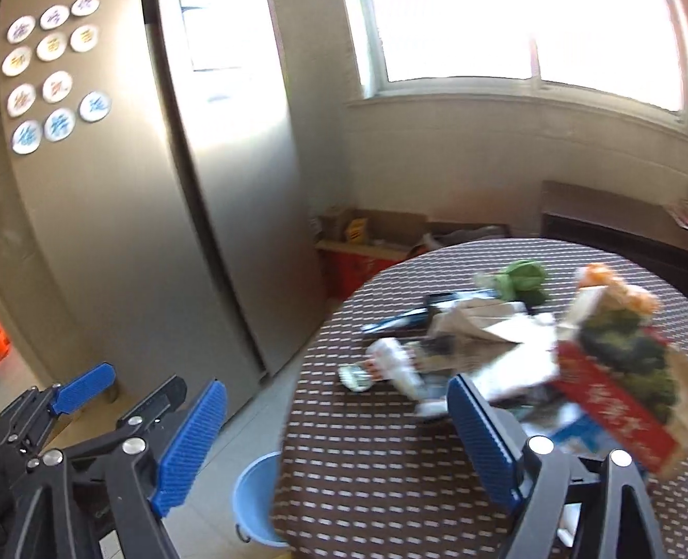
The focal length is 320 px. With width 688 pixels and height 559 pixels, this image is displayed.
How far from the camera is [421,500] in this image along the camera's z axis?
0.562 feet

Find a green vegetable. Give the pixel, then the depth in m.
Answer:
[524, 278], 0.313 m

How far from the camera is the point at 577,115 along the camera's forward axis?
79.2 cm

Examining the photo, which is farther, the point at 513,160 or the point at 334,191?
the point at 334,191

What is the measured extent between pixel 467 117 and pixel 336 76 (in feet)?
1.980

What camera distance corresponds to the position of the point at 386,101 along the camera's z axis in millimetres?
1178

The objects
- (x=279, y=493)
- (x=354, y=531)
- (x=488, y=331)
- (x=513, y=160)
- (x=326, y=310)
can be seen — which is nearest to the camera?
(x=354, y=531)

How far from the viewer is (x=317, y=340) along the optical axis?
0.335m

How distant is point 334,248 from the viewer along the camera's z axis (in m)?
1.395

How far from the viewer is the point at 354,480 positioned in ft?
0.636

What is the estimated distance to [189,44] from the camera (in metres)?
0.628

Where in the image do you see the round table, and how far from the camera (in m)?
[384, 492], 0.182 m

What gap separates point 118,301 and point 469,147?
127.9 cm

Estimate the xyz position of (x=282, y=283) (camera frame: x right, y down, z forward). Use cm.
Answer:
(-22.9, 1.3, 116.6)

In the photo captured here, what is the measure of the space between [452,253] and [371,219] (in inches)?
43.23

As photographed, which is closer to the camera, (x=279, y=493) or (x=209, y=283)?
(x=279, y=493)

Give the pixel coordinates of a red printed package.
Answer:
[627, 399]

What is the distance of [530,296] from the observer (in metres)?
0.309

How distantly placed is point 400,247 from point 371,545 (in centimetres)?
131.8

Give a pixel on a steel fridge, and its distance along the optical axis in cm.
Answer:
(137, 208), 65.3 cm

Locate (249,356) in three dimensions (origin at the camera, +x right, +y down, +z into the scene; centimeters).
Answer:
(-34.0, 27.5, 108.7)
